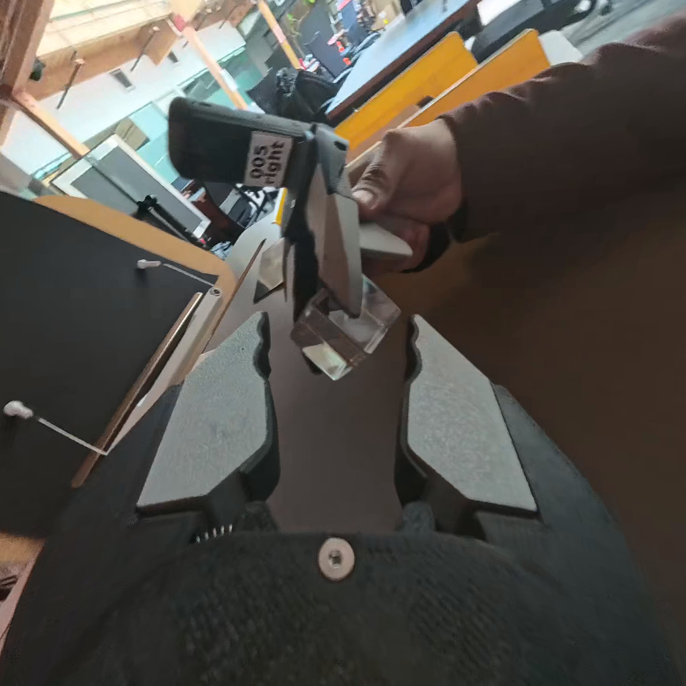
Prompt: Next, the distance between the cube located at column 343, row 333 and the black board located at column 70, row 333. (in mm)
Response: ~293 mm

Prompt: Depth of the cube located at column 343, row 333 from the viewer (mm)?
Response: ~145 mm

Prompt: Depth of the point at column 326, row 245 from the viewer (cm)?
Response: ~14.7 cm

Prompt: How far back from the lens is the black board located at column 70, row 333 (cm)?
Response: ~28.7 cm

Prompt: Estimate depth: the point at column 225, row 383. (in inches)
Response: ~3.6 in

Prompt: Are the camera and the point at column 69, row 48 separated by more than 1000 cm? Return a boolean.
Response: false

